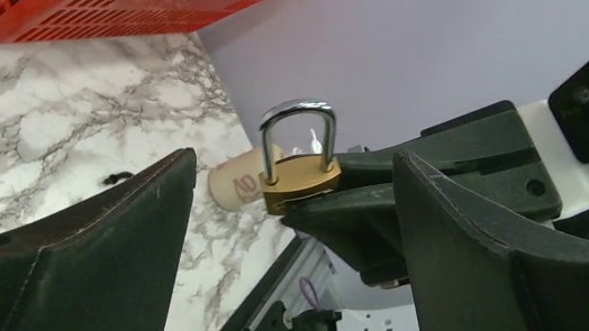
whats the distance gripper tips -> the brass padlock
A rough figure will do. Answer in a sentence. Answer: The brass padlock is located 2cm from the end effector's fingertips.
